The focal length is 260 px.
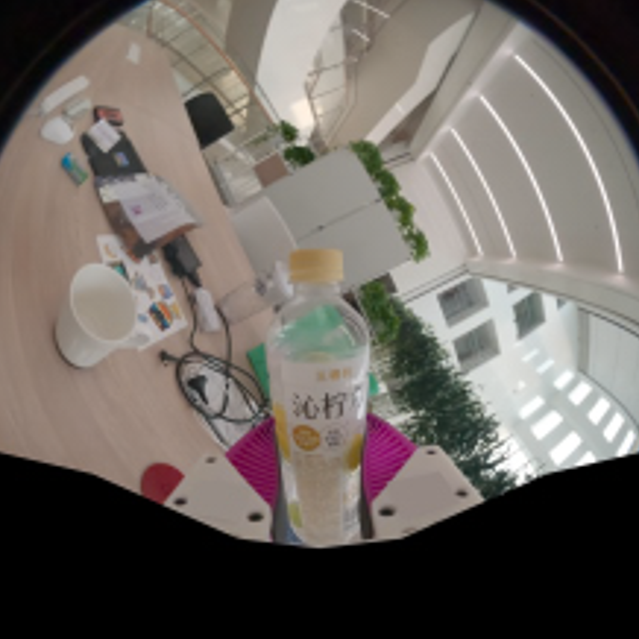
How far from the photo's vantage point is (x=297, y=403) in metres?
0.113

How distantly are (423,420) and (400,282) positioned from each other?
15.607 ft

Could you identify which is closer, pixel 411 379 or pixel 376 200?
pixel 376 200

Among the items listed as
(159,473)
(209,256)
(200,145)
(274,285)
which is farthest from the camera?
(200,145)

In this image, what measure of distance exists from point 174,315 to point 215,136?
1.395 m

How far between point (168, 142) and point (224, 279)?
0.566 m

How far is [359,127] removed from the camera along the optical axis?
5015 millimetres

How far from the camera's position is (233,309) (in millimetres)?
573

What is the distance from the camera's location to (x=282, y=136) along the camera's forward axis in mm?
2832

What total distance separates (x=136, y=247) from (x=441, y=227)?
747.6 centimetres

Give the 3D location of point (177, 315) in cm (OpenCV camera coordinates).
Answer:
(-27.1, -0.8, 43.7)

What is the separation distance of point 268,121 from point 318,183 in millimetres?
2843

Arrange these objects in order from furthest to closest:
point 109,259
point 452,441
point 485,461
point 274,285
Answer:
point 452,441 > point 485,461 > point 274,285 > point 109,259

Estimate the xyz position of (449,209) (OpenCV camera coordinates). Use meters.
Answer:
(3.734, -3.129, 6.164)

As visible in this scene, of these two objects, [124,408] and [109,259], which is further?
[109,259]

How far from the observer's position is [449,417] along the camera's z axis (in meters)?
2.591

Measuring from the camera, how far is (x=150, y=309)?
373mm

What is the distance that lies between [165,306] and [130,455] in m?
0.284

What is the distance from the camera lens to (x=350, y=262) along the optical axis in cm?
292.1

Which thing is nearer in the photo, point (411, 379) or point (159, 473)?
point (159, 473)

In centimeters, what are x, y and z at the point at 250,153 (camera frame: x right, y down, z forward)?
(-101.8, -243.5, 310.6)

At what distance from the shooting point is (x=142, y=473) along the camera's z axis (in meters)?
0.216

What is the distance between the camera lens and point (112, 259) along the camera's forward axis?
0.309m
